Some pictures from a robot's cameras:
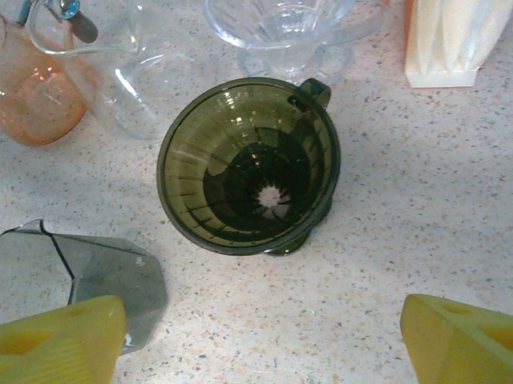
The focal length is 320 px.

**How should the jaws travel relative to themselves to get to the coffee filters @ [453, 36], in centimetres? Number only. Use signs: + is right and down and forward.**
13.1, -7.6, 17.0

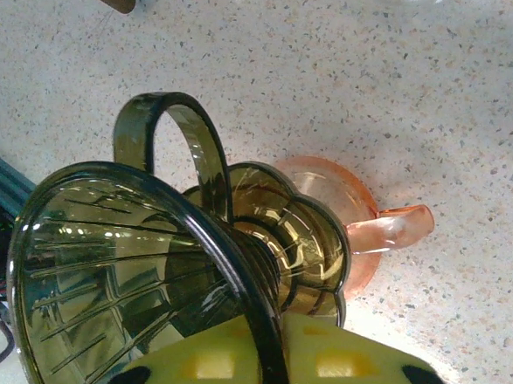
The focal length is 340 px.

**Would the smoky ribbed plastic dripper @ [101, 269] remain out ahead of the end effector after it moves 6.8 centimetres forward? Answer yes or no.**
no

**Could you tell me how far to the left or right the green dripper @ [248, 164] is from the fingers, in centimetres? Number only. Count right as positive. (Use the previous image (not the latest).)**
-0.9

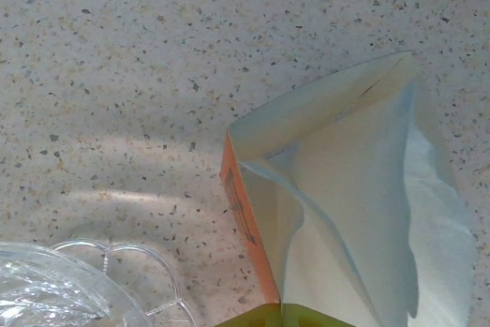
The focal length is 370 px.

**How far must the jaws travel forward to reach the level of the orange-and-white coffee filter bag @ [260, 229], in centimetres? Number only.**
8.1

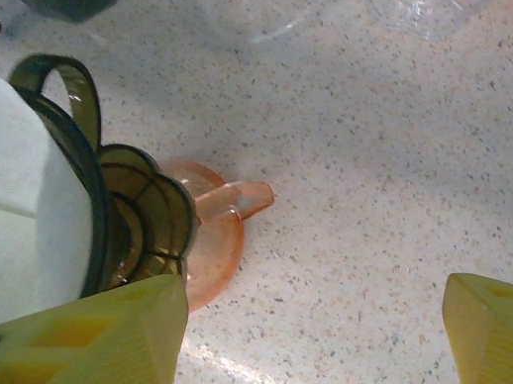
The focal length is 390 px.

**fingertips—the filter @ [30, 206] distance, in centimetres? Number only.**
7.6

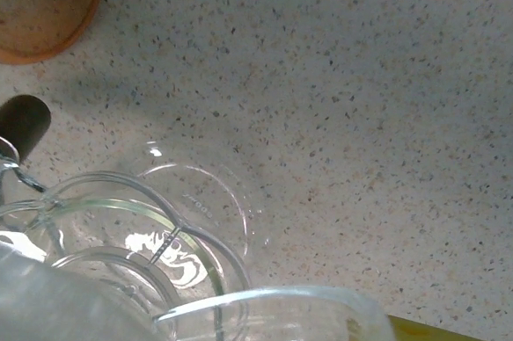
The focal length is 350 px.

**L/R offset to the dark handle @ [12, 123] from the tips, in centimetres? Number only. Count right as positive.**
-9.6

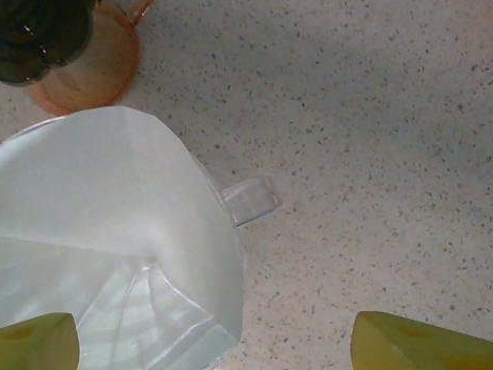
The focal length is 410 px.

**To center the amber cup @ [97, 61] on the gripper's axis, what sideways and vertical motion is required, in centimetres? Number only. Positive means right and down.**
-9.5, -1.0

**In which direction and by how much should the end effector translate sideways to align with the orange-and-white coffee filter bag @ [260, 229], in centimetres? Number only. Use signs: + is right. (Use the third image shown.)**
-0.9

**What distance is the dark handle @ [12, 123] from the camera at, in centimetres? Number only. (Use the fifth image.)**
14.3

